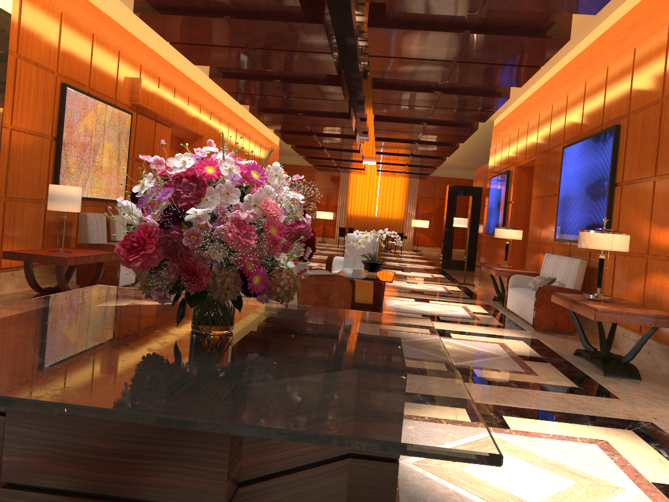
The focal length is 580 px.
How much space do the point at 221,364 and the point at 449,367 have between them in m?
0.68

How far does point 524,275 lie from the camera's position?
28.7ft

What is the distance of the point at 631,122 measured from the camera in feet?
21.6

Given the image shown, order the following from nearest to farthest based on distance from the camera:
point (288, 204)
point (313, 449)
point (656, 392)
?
point (313, 449)
point (288, 204)
point (656, 392)

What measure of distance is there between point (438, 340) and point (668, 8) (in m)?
5.60

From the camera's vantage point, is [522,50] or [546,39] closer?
[546,39]

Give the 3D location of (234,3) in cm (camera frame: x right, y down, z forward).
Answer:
(-107, -241, 622)

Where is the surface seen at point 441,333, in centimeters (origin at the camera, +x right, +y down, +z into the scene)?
(120, 118, 649)

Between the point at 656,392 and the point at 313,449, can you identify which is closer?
the point at 313,449

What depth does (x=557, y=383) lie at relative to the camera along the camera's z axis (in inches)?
184

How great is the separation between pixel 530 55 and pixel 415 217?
21991 millimetres

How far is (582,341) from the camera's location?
18.7 ft

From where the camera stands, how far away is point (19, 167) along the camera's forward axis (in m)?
6.64

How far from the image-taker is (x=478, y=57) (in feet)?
23.1

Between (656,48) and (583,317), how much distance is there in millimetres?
3450

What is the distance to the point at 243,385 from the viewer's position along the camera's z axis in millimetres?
1371

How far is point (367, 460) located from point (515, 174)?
11.4 metres

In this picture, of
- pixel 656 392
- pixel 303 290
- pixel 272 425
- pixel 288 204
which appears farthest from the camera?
pixel 303 290

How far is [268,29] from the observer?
21.9 feet

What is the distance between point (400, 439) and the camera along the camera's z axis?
1116 mm

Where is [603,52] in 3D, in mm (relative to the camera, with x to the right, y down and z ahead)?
(3596, -2337, 7725)

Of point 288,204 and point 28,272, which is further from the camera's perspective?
point 28,272

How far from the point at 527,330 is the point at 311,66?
4582mm
